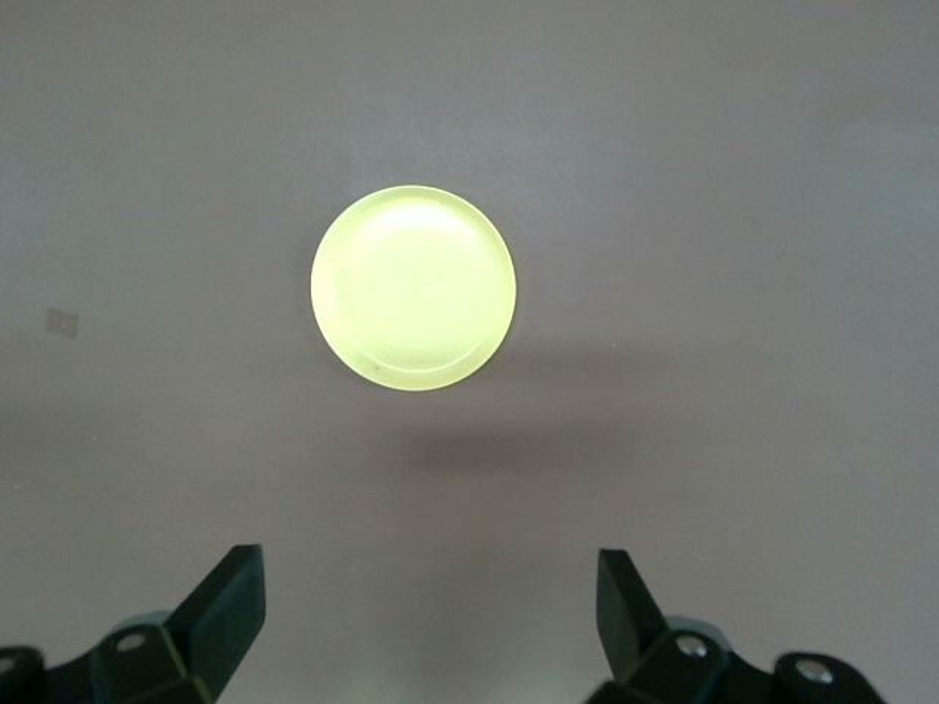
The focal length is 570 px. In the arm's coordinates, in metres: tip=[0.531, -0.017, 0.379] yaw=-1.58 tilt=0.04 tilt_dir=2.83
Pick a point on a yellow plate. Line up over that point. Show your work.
Yellow plate: pixel (413, 279)
Spot straight below the gripper: (462, 354)
Offset right in the picture ~ -0.045 m
Offset up in the picture ~ 0.072 m
Picture right, in the arm's axes = (cos(yaw), sin(yaw)) = (cos(-1.58), sin(-1.58)) = (-0.009, -1.000)
Picture up, in the arm's axes = (-sin(yaw), cos(yaw)) = (1.000, -0.009)
Move = offset right * picture right + offset up * picture up = -0.045 * (-0.009, -1.000) + 0.072 * (1.000, -0.009) = (0.072, 0.044) m
Target = tip + move = (0.531, -0.017) + (0.072, 0.044) = (0.603, 0.027) m
Length of the move = sqrt(0.072**2 + 0.044**2) = 0.084 m
Lined up already (within 0.02 m)? 0.084 >= 0.02, so no
